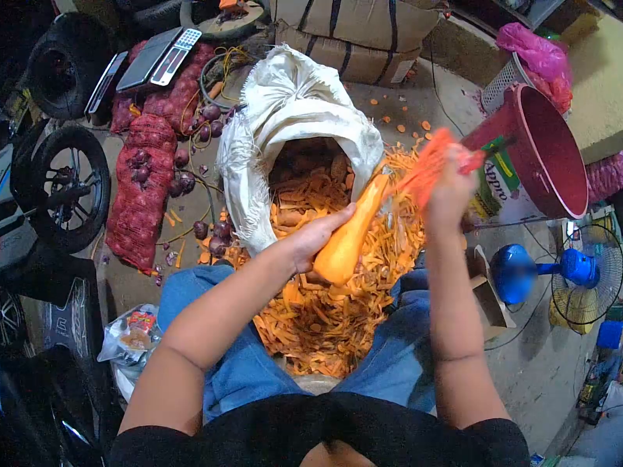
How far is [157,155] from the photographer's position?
0.730m

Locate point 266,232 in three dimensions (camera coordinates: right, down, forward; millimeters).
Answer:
(-115, -4, 607)

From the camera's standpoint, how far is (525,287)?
840 mm

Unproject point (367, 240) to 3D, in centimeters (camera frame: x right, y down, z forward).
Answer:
(15.0, 1.9, 62.7)

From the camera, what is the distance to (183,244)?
0.811 m

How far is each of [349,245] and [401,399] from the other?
28.8 cm

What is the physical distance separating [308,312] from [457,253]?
1.420 feet

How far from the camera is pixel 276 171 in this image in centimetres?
75.4

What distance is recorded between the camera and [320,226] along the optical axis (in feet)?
0.944

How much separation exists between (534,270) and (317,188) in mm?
1240

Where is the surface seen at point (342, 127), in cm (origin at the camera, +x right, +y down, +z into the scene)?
(6.3, -22.5, 47.0)

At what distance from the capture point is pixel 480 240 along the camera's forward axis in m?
0.888

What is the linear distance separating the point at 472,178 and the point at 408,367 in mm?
314

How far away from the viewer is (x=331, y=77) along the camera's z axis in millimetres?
518

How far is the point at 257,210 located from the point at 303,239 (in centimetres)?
35.4

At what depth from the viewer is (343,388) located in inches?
15.75

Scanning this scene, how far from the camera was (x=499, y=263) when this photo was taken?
0.848 metres

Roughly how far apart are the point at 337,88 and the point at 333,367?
866 millimetres
